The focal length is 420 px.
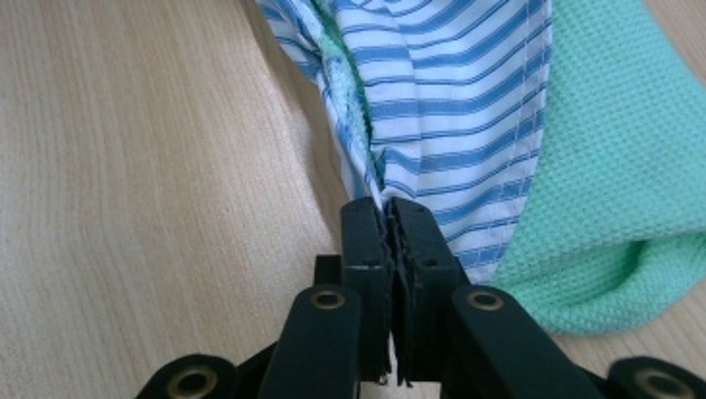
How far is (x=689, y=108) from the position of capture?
145 mm

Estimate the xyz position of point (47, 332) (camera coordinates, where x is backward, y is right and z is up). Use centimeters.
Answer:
(-10.3, -7.7, -3.3)

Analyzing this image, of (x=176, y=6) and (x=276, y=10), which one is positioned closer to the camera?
(x=276, y=10)

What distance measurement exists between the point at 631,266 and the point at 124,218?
5.83 inches

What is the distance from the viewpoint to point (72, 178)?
0.116 metres

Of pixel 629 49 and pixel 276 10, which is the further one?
pixel 629 49

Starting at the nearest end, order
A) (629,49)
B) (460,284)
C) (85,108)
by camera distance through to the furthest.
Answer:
(460,284)
(85,108)
(629,49)

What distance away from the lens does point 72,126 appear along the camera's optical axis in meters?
0.121

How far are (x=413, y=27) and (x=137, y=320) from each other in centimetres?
11.5

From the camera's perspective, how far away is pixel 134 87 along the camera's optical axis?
12.8 centimetres

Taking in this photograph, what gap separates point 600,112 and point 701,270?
61 mm

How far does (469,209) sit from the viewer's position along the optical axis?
10.7 cm

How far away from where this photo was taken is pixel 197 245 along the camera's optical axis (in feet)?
0.380

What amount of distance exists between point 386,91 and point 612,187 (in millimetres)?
84

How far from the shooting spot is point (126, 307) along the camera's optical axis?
108 mm

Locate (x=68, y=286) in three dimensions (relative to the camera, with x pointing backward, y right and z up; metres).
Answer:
(-0.107, -0.074, -0.023)

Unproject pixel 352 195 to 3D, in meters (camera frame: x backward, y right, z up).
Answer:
(-0.126, 0.000, 0.001)

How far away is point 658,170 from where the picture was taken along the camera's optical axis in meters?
0.137

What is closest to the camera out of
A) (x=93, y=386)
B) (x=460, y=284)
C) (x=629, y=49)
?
(x=460, y=284)

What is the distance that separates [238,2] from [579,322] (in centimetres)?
14.5

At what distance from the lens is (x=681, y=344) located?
0.132 meters

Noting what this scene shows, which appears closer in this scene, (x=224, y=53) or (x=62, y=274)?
(x=62, y=274)

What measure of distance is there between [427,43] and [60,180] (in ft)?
0.370
